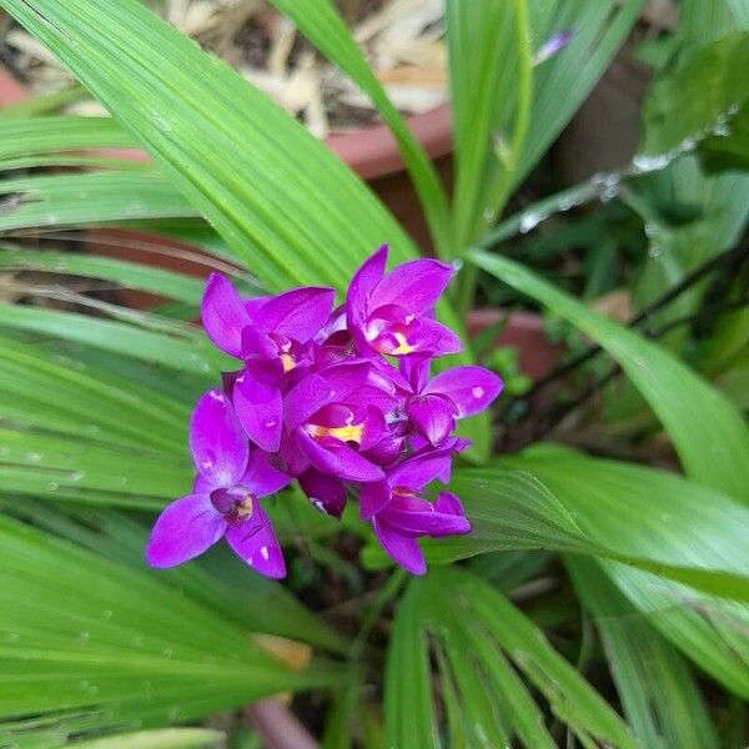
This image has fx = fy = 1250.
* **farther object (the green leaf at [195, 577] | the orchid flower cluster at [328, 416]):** green leaf
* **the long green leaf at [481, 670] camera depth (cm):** 36.7
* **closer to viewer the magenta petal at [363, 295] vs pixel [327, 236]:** magenta petal at [363, 295]
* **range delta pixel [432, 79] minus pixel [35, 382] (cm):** 22.8
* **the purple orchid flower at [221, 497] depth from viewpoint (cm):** 27.9
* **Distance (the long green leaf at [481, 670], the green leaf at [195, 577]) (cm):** 9.9
